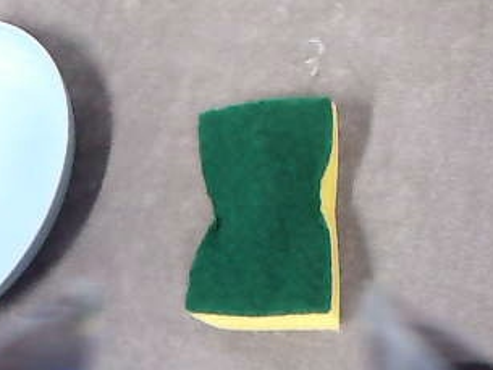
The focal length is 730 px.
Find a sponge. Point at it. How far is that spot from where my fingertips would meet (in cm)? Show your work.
Where the fingertips would meet: pixel (236, 339), depth ≈ 12.3 cm
Sponge: pixel (267, 267), depth ≈ 30.9 cm
Forward = object depth − fingertip depth = 30.9 − 12.3 = 18.6 cm
Right of the fingertips ≈ 1.5 cm
Down from the fingertips ≈ 1.4 cm
Total distance = √(forward² + right² + down²) = √(18.6² + 1.5² + 1.4²) = 18.7 cm
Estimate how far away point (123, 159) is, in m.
0.400
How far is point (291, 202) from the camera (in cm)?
31.8
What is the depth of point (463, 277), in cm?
30.9
